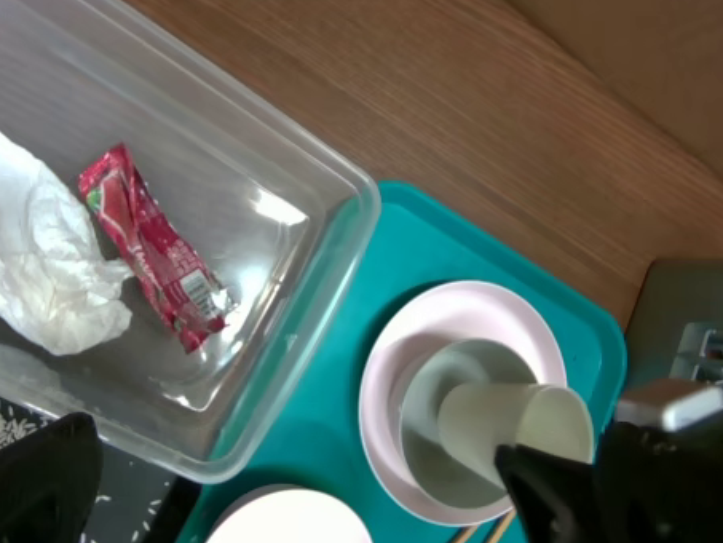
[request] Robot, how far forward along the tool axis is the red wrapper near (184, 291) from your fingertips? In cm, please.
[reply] 23cm.
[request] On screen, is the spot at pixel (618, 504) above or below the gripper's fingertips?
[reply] Below.
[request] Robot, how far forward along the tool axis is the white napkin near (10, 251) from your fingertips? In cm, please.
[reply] 19cm.
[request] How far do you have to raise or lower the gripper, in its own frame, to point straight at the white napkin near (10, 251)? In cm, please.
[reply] Down: 5cm.
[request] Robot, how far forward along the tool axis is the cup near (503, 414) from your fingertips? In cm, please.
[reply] 18cm.
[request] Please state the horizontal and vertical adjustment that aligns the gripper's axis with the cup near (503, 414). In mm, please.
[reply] Right: 96mm / down: 159mm.
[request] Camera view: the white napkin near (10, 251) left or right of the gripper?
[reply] Left.
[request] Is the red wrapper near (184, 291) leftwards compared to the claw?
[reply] Yes.
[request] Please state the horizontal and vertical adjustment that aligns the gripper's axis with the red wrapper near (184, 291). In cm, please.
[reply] Left: 11cm / down: 10cm.
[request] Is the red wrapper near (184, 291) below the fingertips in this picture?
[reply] No.
